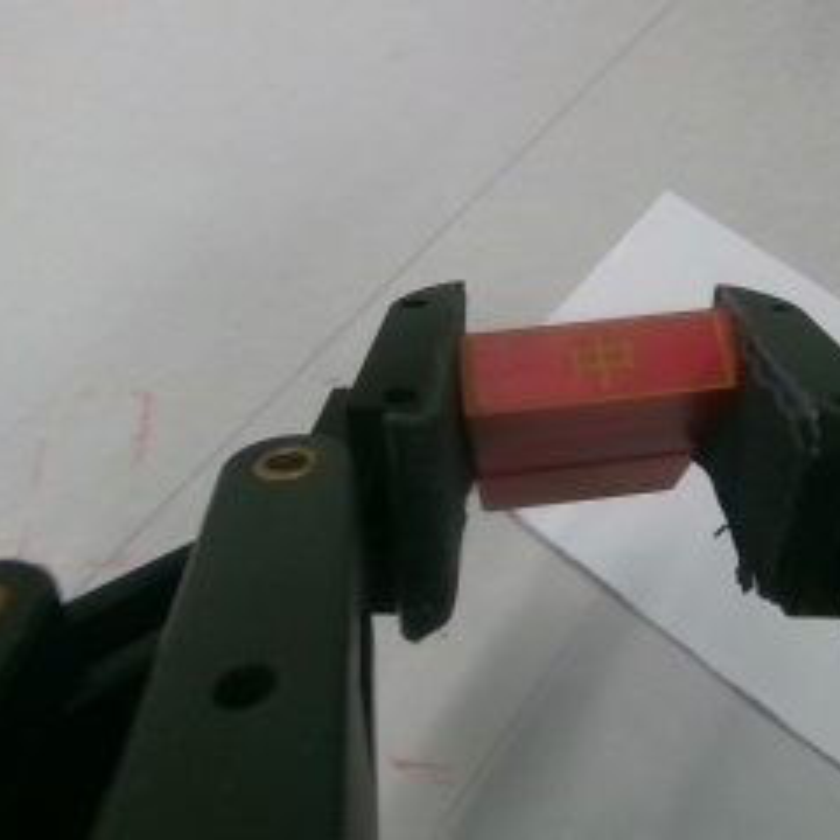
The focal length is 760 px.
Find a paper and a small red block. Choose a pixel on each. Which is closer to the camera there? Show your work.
Paper: at (642, 540), depth ≈ 17.8 cm
Small red block: at (593, 397), depth ≈ 9.6 cm
Depths: 9.6 < 17.8
Closer: small red block
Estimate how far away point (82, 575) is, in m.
0.168
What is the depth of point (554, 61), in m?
0.241
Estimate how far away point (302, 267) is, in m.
0.204
